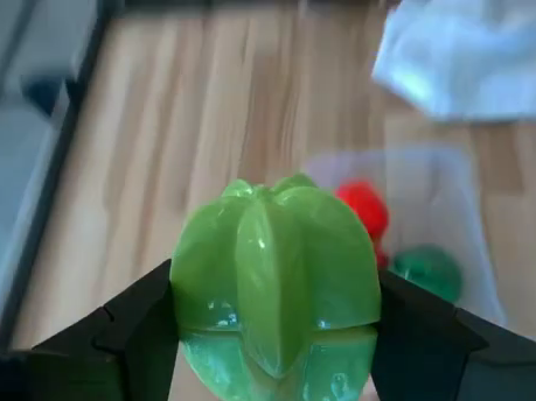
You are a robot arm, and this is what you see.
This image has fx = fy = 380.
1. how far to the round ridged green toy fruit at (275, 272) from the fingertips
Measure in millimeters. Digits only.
35
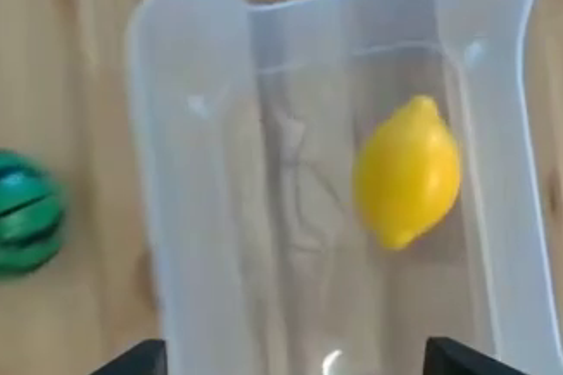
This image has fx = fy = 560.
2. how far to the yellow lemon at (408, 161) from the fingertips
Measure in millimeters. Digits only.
151
